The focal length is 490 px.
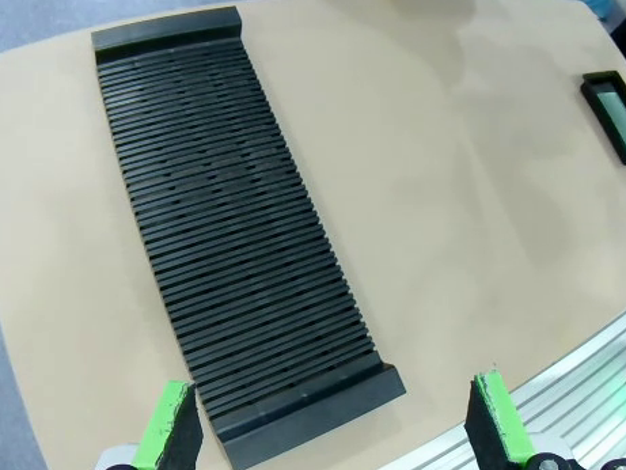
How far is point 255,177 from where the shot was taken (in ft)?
1.668

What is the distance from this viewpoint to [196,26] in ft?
1.742

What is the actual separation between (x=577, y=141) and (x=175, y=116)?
62.5cm

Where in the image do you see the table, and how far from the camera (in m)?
(486, 178), 0.632 m

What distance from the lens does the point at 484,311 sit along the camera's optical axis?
1.835 ft

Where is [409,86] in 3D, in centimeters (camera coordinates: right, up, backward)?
(13.1, 20.6, -64.9)

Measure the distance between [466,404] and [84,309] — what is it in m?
0.412

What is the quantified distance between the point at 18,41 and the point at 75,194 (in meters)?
1.457

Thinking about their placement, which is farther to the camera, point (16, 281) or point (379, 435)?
point (379, 435)

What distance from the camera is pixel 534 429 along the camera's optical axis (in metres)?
0.688

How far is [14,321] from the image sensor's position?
16.02 inches

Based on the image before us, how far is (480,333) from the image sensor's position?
547mm

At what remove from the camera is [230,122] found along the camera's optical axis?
0.522 meters

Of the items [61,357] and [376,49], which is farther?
[376,49]

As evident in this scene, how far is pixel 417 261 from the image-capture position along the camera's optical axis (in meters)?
0.556

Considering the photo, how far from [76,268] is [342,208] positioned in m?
0.292

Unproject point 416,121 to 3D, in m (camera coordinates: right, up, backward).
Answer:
(0.135, 0.151, -0.630)

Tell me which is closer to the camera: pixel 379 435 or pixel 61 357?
pixel 61 357
